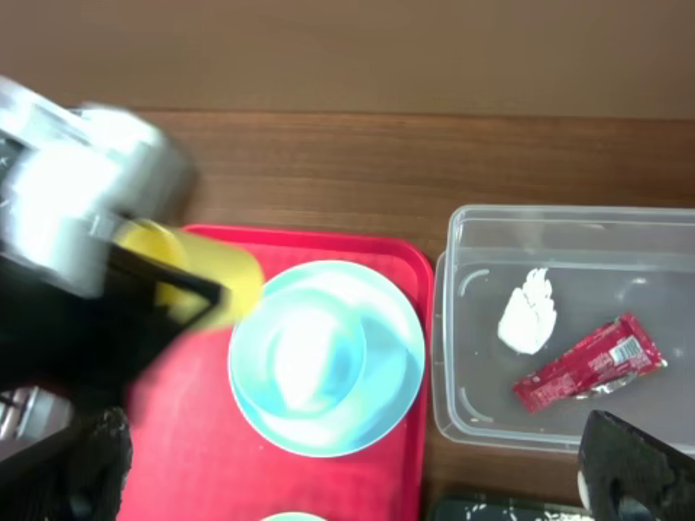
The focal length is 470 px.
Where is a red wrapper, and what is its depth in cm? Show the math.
Location: (614, 353)
Endpoints: (522, 401), (649, 337)
Span in the image = sqrt((649 - 522)**2 + (401 - 337)**2) = 142 px
True span ~ 13.2 cm
Distance from the camera = focal length * true span / span in the image = 470 * 13.2 / 142 = 43.7 cm
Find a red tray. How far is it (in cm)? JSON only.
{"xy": [212, 472], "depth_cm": 42.5}
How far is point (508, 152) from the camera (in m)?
0.536
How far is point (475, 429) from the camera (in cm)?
41.6
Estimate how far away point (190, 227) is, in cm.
52.3
